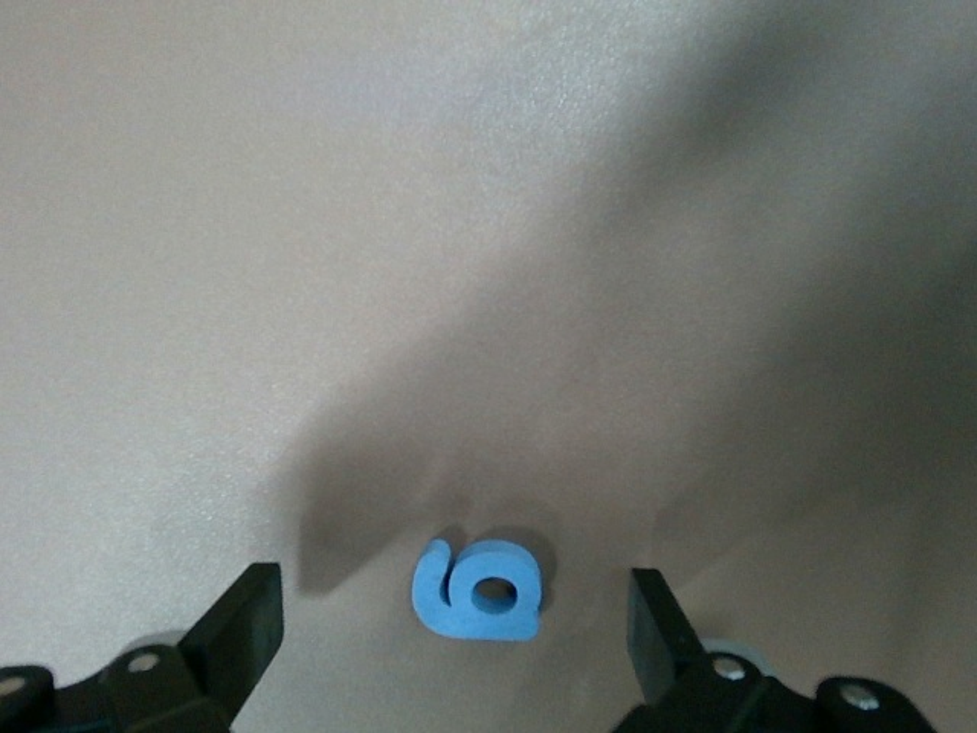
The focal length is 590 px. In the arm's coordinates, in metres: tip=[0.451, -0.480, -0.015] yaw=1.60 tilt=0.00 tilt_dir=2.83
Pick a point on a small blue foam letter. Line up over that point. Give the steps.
Small blue foam letter: at (452, 610)
Where the gripper would land: (456, 596)
Gap right in the image ~ 0.000 m
Gap up in the image ~ 0.003 m
Image right, in the arm's axes = (cos(yaw), sin(yaw)) = (cos(1.60), sin(1.60)) = (-0.029, 1.000)
Image up, in the arm's axes = (-sin(yaw), cos(yaw)) = (-1.000, -0.029)
Move = gap right * image right + gap up * image up = 0.000 * (-0.029, 1.000) + 0.003 * (-1.000, -0.029) = (-0.003, 0.000) m
Target = tip + move = (0.451, -0.480) + (-0.003, 0.000) = (0.448, -0.480) m
Distance to move = sqrt((-0.003)**2 + 0.000**2) = 0.003 m
Already lined up (within 0.02 m)? 0.003 < 0.02, so yes
